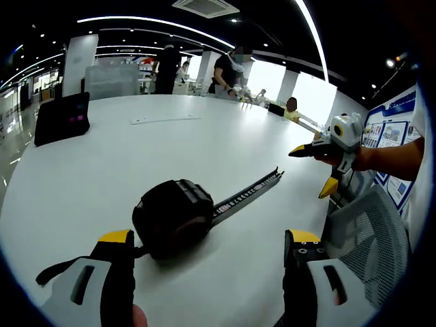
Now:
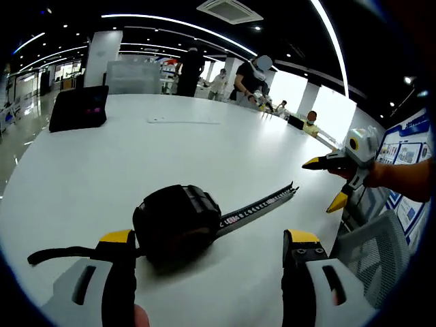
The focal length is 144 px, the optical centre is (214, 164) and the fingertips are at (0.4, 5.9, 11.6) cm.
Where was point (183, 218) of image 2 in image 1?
[180, 210]
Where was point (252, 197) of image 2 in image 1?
[240, 184]
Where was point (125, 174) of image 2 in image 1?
[114, 177]
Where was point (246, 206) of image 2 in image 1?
[236, 194]
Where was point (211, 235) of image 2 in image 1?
[207, 224]
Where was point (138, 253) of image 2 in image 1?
[139, 252]
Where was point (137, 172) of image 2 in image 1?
[126, 174]
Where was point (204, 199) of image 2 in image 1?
[197, 190]
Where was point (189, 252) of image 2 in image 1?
[188, 243]
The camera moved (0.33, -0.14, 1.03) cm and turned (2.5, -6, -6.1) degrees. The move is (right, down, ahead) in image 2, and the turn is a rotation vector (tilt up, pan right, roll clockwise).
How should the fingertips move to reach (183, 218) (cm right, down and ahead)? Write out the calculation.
Match in image 1: (180, 210)
Lens distortion: small
Without the rotation = (180, 210) rotated by (-2.5, 6, 6.1) degrees = (190, 213)
Shift in x = 190 − 183 = 7 px, too small to triangulate
Depth ≈ 10.1 cm
Right of the camera ≈ -2.3 cm
Down from the camera ≈ 4.0 cm
From the fingertips = (right, down, depth) − fingertips = (-2.3, 4.0, 10.1) − (0.4, 5.9, 11.6) = (-2.7, -1.9, -1.5) cm
Would the fingertips close on that exact spot? no
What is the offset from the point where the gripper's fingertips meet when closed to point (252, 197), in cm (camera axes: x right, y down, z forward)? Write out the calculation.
Match in image 1: (240, 184)
Lens distortion: small
Without the rotation = (240, 184) rotated by (-2.5, 6, 6.1) degrees = (253, 195)
Shift in y = 195 − 197 = -2 px, too small to triangulate
Depth ≈ 27.2 cm
Right of the camera ≈ 7.4 cm
Down from the camera ≈ 6.4 cm
From the fingertips = (right, down, depth) − fingertips = (7.4, 6.4, 27.2) − (0.4, 5.9, 11.6) = (7.0, 0.5, 15.6) cm
Would the fingertips close on that exact spot? no
